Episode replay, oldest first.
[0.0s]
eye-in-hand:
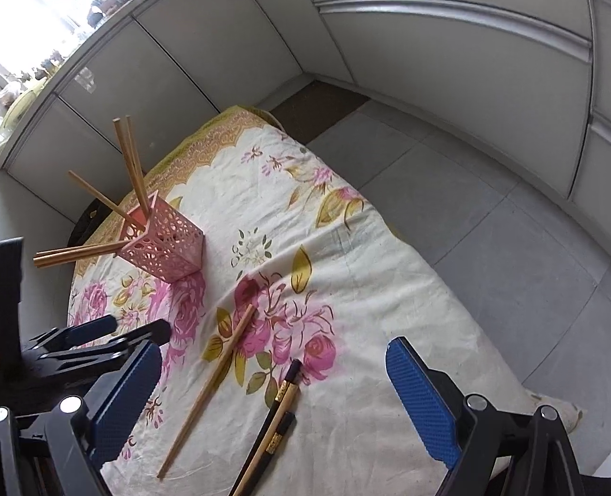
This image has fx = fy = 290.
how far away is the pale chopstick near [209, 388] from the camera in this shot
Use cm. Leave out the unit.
26.9
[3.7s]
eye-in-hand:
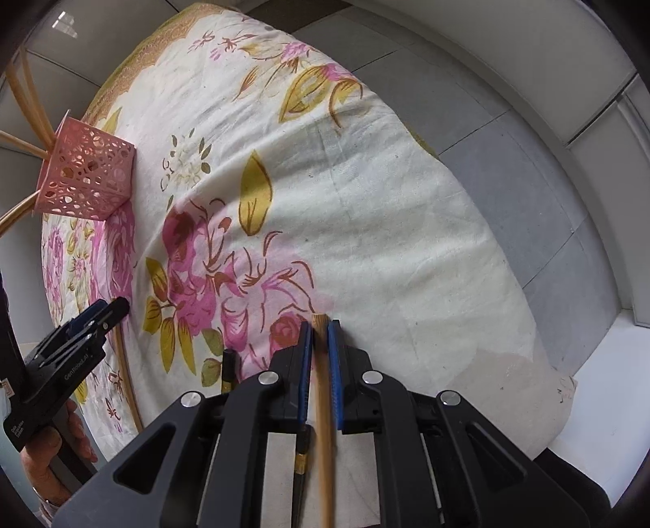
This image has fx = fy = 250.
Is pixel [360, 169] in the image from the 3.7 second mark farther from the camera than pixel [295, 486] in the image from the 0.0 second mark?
no
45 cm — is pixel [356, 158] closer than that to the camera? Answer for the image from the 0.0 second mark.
no
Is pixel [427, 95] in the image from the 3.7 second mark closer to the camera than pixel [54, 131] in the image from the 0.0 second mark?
yes
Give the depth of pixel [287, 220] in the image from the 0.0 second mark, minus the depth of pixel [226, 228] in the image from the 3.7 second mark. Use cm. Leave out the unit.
19.8
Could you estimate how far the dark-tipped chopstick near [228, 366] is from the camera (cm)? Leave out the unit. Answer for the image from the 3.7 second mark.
14.0
